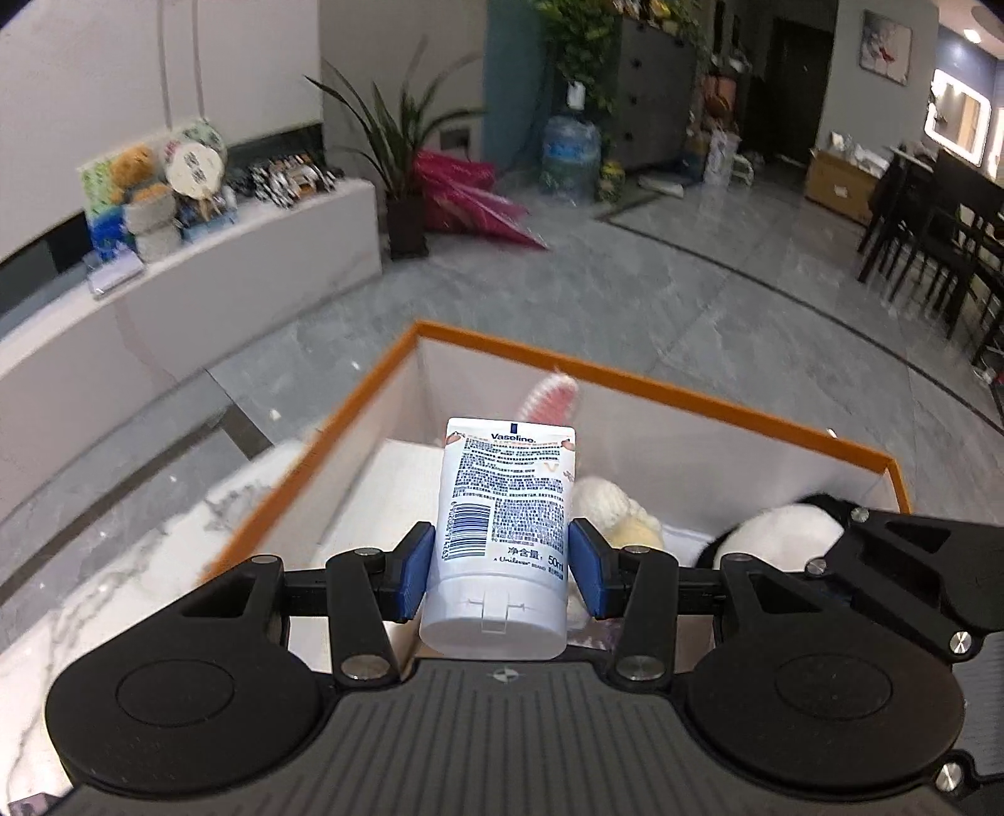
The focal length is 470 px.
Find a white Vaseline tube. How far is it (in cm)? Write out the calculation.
Location: (506, 531)
Opposite edges: (435, 537), (568, 543)
Size in pixels = sqrt((568 - 435)^2 + (543 - 537)^2) = 133 px
True size ≈ 3.7 cm
Depth = focal length * true size / size in pixels = 470 * 3.7 / 133 = 13.1 cm
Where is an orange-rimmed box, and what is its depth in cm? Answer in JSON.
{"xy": [659, 393], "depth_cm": 20.8}
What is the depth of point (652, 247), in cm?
157.4
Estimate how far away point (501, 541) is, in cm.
12.2
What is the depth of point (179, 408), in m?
0.894
